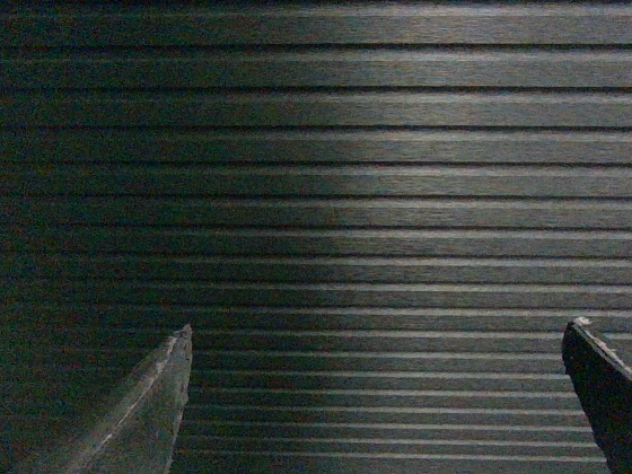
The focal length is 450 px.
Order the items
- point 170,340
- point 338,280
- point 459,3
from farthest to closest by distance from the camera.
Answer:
point 338,280, point 459,3, point 170,340

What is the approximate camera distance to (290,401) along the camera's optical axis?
38.3cm

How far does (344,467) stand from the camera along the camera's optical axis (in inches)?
16.10

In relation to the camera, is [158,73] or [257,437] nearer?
[158,73]

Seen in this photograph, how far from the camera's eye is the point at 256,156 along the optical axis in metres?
0.283

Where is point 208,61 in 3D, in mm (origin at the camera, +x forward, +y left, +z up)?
(253, 59, 97)

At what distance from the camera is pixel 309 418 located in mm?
389

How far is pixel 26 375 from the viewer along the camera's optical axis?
371mm

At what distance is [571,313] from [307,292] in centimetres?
19.5

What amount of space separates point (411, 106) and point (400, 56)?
2.9cm

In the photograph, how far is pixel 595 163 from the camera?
27.5 centimetres

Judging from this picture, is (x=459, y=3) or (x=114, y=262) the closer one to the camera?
(x=459, y=3)

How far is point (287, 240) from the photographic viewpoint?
1.029ft

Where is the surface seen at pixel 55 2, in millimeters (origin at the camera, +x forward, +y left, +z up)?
(247, 139, 126)

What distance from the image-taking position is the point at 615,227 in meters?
0.296

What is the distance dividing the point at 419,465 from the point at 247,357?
0.622 ft

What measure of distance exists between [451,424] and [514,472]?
0.086 meters

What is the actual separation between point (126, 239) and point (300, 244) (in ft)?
0.400

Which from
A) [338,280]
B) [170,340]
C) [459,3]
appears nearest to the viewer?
[170,340]

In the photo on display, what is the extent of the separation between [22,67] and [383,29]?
0.672ft

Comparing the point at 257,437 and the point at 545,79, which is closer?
the point at 545,79

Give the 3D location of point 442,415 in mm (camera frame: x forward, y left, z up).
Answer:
(383, -109, -153)

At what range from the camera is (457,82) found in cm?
25.3
